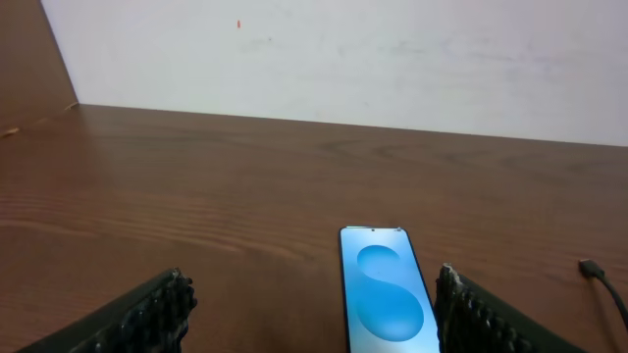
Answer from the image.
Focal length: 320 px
left/right shift for the phone: 60 mm right
fingertip advance needed to reach the phone: 115 mm
